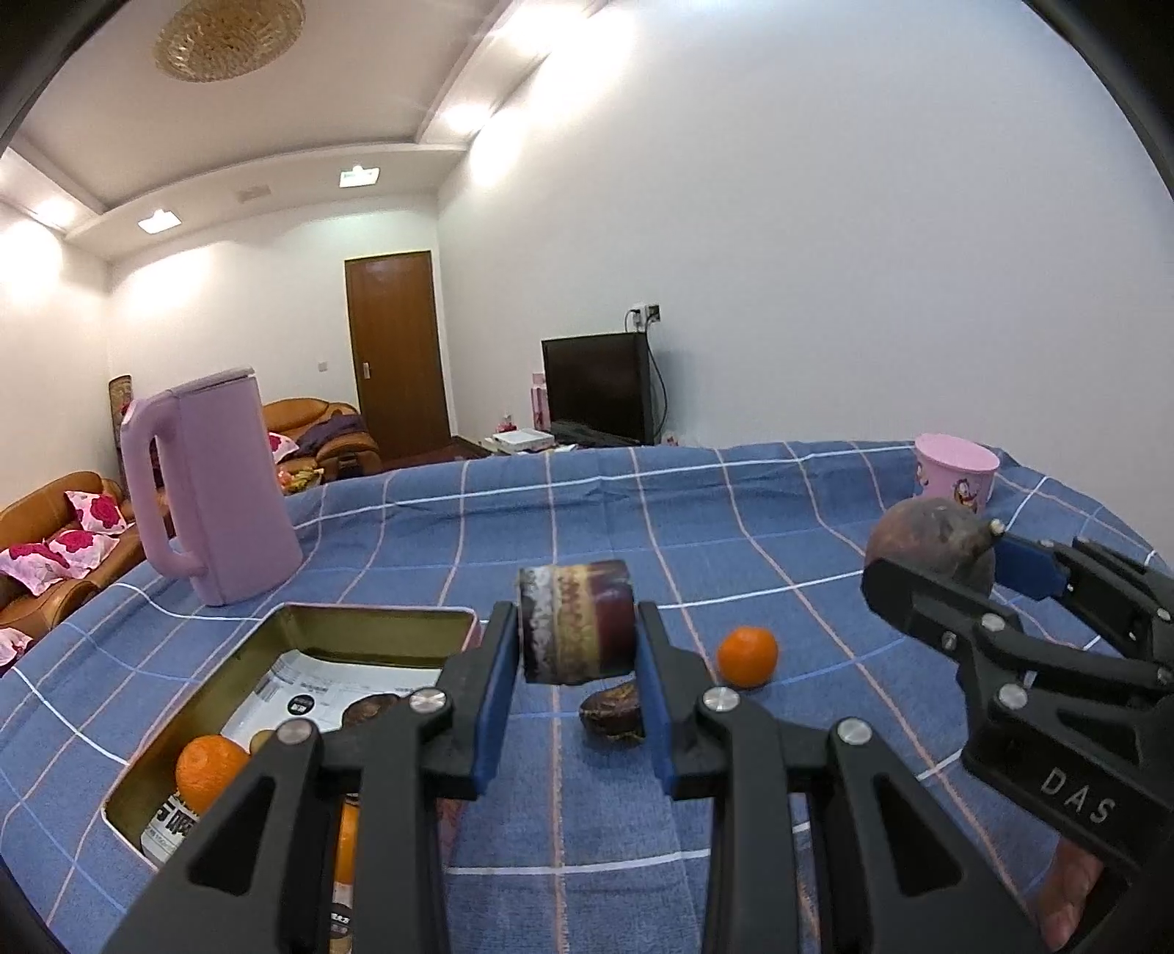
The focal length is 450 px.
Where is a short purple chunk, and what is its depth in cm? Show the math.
Location: (577, 623)
Edge pixels: (573, 564), (583, 684)
Apparent size = sqrt((583 - 573)**2 + (684 - 564)**2) = 120 px
Actual size ~ 3.1 cm
Depth = focal length * actual size / apparent size = 450 * 3.1 / 120 = 11.6 cm
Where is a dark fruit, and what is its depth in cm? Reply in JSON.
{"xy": [613, 712], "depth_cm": 18.6}
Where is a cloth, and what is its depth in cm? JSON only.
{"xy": [734, 514], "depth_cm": 41.8}
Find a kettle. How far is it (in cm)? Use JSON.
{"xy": [213, 492], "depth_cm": 31.3}
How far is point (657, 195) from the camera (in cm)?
141.5
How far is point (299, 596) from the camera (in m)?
0.343
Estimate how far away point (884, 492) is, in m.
0.413
